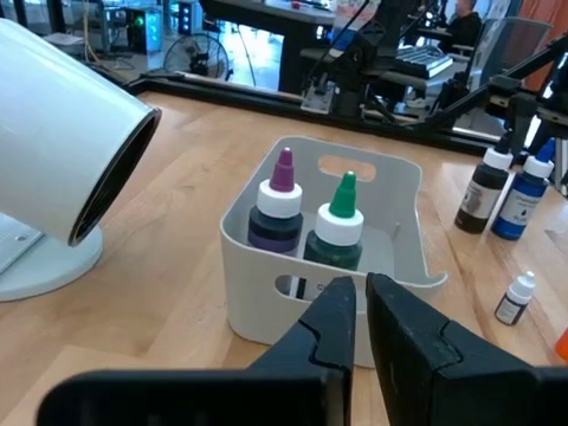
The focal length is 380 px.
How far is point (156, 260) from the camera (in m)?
0.315
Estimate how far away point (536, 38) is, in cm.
273.7
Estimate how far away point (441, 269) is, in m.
0.374
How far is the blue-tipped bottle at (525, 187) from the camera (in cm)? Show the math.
Actual size ~ 3.2 cm
Edge pixels: (514, 182), (541, 195)
Size in pixels = sqrt((541 - 514)**2 + (195 - 182)**2) = 30 px
Distance = focal length * actual size / size in pixels = 380 * 3.2 / 30 = 40.5 cm
